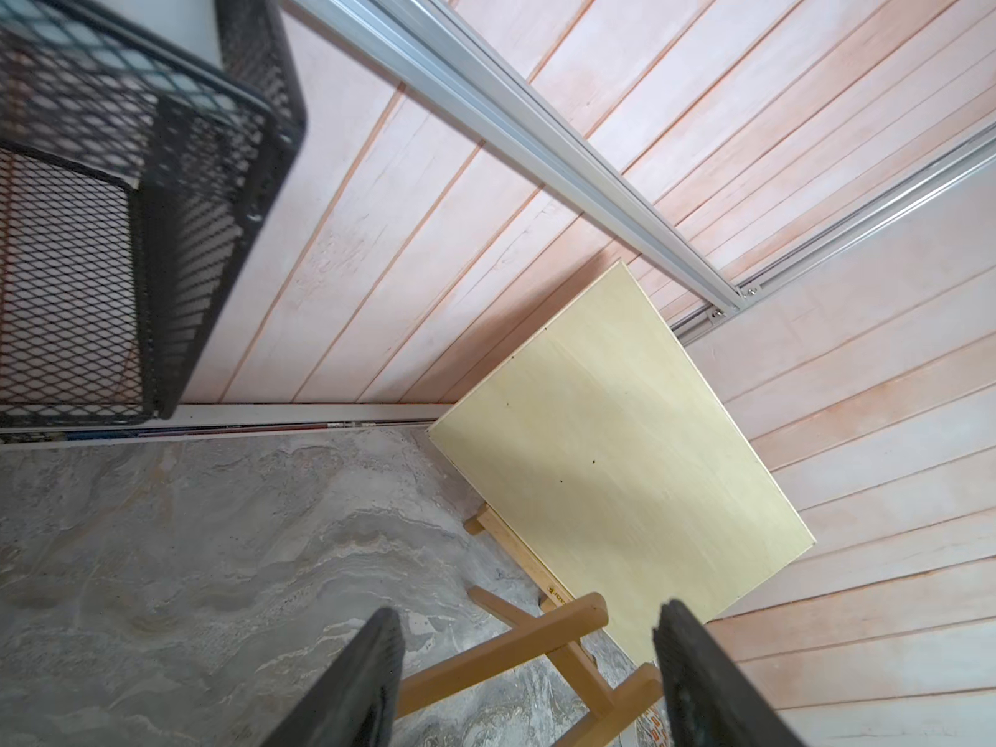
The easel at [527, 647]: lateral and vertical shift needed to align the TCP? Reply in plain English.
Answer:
Jog 0.3 centimeters to the left and 19.3 centimeters down.
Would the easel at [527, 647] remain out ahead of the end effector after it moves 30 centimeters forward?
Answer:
nope
